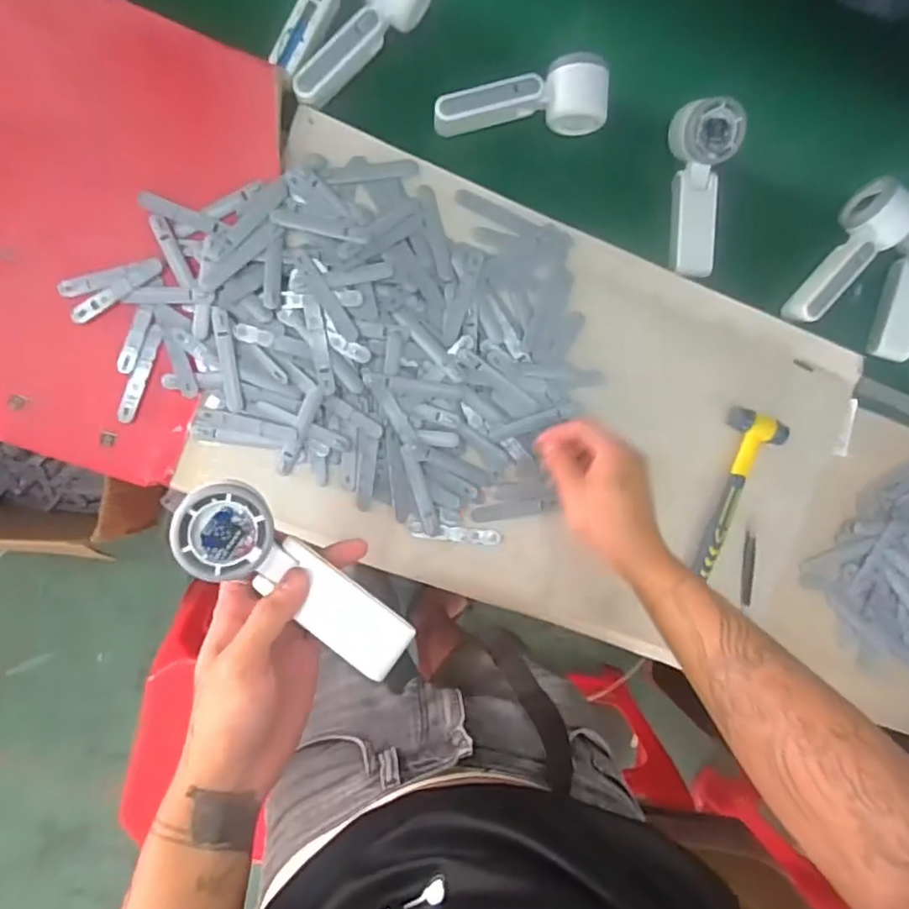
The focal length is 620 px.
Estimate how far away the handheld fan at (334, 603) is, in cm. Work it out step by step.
Edges: (180, 502), (400, 658)
Actual size: about 17.0 cm
Size in the image = sqrt((400 - 180)^2 + (658 - 502)^2) = 270 px
Depth = focal length * actual size / size in the image = 620 * 17.0 / 270 = 39.0 cm
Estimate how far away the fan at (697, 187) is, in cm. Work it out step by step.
Edges: (720, 95), (677, 273)
Actual size: about 18.5 cm
Size in the image = sqrt((720 - 677)^2 + (273 - 95)^2) = 183 px
Depth = focal length * actual size / size in the image = 620 * 18.5 / 183 = 62.7 cm
